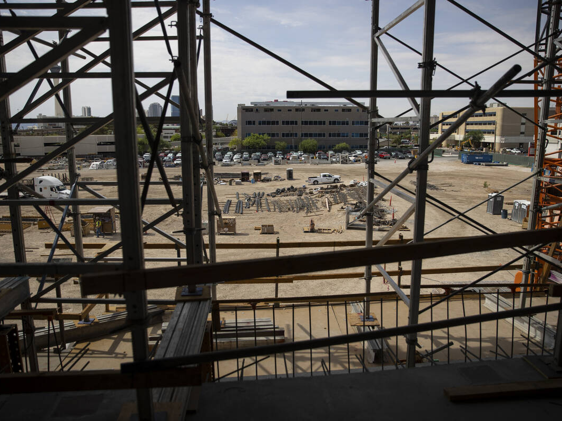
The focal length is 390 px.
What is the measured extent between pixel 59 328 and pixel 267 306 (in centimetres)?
422

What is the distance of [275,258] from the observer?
2207mm

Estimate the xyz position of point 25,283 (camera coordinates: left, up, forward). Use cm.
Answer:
(308, -88, 471)

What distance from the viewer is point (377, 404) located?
2.94 m

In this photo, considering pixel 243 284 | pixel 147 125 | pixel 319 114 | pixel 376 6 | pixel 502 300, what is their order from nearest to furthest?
pixel 147 125 → pixel 376 6 → pixel 502 300 → pixel 243 284 → pixel 319 114

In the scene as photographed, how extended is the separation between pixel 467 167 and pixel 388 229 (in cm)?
3595

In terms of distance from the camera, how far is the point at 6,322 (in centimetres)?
999

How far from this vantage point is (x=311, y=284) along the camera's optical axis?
1414 cm

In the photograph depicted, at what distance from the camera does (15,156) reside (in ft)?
19.6

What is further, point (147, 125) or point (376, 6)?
point (376, 6)

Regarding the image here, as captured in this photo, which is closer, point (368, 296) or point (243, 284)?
point (368, 296)

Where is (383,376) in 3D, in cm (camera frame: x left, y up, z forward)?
(-86, -140, 335)

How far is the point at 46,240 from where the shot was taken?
2095 centimetres

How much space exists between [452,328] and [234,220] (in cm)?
1523

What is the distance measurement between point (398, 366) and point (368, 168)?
357cm

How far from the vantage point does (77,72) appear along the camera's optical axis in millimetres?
5624

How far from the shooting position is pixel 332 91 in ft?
13.1

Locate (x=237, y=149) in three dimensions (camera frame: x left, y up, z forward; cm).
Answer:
(854, 1187, 7694)

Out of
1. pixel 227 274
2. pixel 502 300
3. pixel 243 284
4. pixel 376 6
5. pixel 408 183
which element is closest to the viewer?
pixel 227 274

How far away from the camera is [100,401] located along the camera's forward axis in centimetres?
288

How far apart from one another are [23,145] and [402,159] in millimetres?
55978

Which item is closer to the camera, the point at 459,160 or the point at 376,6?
the point at 376,6

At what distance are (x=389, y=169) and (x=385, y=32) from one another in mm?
42450
